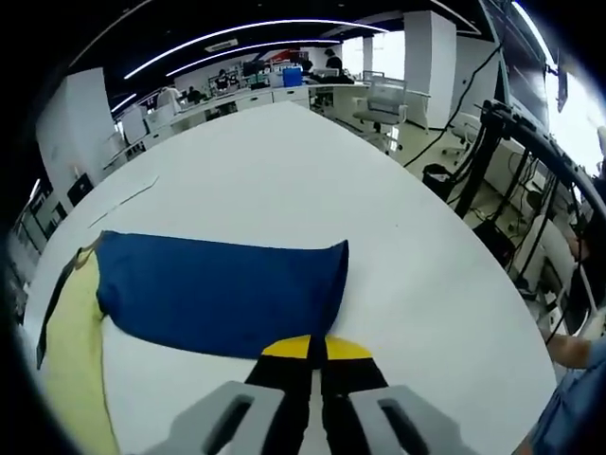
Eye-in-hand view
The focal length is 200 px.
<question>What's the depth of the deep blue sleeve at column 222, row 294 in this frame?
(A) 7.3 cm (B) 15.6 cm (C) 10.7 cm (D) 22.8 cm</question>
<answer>B</answer>
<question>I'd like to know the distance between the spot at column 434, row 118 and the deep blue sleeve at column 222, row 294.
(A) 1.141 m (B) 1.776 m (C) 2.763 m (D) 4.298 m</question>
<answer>D</answer>
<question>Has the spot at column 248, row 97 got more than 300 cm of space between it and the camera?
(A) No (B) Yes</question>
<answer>A</answer>
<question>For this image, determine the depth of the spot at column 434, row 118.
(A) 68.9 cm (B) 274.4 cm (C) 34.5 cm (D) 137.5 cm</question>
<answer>B</answer>
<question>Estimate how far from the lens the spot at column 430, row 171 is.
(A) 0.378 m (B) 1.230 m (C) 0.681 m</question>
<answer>B</answer>
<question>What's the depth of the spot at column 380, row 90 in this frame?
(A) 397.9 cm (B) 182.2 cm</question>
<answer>B</answer>
